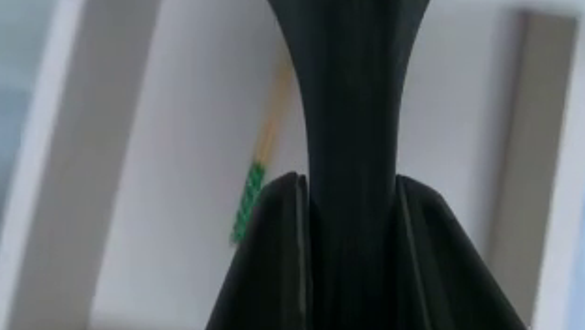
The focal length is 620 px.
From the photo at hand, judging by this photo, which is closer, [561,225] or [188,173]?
[561,225]

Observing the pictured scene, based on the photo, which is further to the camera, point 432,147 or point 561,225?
point 432,147

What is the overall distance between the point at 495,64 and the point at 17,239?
0.40m

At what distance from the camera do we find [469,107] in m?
0.54

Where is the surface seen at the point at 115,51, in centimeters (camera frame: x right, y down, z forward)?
(-13.6, -8.7, 48.4)

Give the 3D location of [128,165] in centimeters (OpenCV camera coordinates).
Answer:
(-14.2, 0.1, 53.8)

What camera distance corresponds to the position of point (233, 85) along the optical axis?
0.55 m

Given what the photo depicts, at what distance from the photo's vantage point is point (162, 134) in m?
0.54

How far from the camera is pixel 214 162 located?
21.27 inches

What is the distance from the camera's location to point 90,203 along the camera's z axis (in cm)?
48.3

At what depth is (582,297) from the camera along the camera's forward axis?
0.83 metres

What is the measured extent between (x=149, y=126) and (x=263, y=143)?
10.1 centimetres

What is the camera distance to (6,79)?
78.9 centimetres

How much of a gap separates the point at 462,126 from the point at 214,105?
0.22m

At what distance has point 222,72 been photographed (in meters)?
0.55

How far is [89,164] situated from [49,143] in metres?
0.07

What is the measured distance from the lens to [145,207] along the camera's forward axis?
21.05 inches

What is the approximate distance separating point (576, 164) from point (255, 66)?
0.911 feet

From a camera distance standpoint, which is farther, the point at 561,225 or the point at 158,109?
the point at 158,109

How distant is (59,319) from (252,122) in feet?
0.74

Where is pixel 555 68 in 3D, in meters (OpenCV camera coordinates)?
(0.187, -0.068, 0.436)
